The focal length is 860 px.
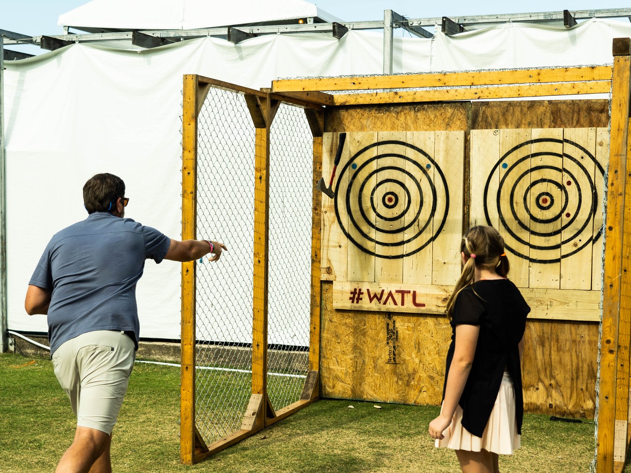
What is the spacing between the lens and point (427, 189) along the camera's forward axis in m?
6.47

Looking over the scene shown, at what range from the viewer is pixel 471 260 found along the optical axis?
3202mm

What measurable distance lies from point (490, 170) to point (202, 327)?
3.11m

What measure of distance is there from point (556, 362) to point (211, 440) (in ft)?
8.27

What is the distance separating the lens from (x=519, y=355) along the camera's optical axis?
3.24 m

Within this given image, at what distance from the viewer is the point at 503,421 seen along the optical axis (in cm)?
312

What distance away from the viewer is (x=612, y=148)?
13.2ft

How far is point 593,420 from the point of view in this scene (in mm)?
5953

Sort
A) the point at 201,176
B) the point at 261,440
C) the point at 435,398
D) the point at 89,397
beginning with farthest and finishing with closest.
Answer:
the point at 201,176, the point at 435,398, the point at 261,440, the point at 89,397

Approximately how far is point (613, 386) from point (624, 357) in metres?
1.07

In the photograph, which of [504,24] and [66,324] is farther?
[504,24]

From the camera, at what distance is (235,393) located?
6850mm

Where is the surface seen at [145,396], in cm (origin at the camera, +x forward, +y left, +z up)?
(658, 132, -125)

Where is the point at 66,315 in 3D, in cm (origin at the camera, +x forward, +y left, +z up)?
(336, 99, -31)

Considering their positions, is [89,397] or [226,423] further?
[226,423]

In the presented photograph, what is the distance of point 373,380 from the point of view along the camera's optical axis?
21.5ft

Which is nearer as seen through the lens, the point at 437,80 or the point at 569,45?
the point at 437,80

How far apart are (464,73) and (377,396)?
8.23 ft

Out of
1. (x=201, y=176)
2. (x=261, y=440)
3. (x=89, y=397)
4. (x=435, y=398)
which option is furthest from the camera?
(x=201, y=176)

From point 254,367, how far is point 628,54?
3.05 metres

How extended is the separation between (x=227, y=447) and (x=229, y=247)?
9.44ft

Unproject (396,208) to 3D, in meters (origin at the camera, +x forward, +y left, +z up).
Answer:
(6.53, -0.61, 0.21)

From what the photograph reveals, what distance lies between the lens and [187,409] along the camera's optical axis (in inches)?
189
